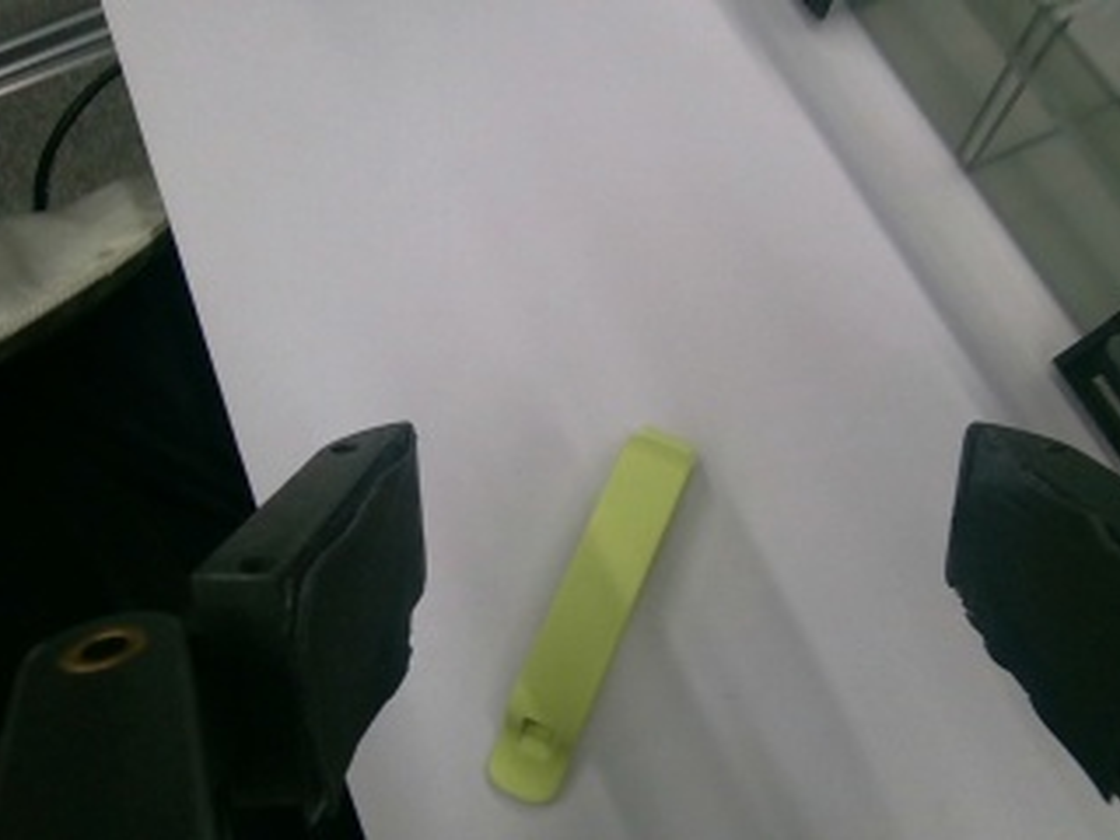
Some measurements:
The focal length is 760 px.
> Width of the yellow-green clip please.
0.5 inches
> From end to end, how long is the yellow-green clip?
2.6 inches
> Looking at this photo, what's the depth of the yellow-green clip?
5.2 inches
